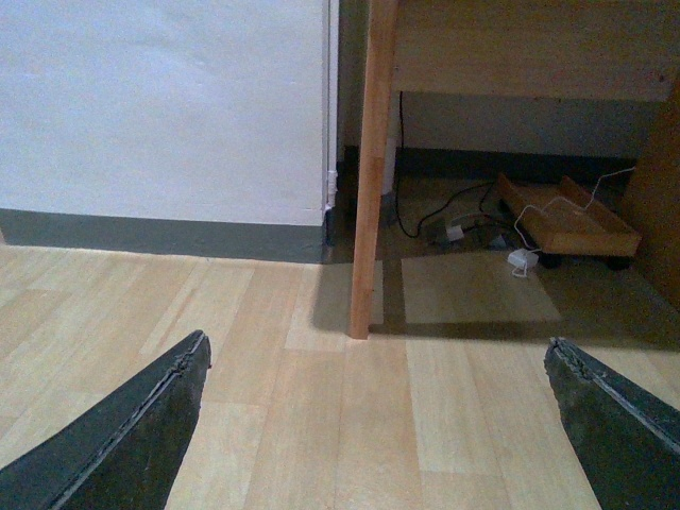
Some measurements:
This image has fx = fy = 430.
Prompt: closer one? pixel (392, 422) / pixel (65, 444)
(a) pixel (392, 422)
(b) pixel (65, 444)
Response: (b) pixel (65, 444)

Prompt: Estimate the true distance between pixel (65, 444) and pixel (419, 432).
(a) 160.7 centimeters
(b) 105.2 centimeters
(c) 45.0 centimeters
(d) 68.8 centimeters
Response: (d) 68.8 centimeters

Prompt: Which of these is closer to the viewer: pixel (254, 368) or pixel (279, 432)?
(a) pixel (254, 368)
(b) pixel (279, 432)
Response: (b) pixel (279, 432)

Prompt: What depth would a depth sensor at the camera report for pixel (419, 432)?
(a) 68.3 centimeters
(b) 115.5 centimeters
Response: (a) 68.3 centimeters

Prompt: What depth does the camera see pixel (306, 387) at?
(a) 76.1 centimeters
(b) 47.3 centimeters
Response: (a) 76.1 centimeters

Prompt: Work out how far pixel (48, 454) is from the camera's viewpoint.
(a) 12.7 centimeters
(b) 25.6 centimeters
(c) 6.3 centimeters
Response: (c) 6.3 centimeters

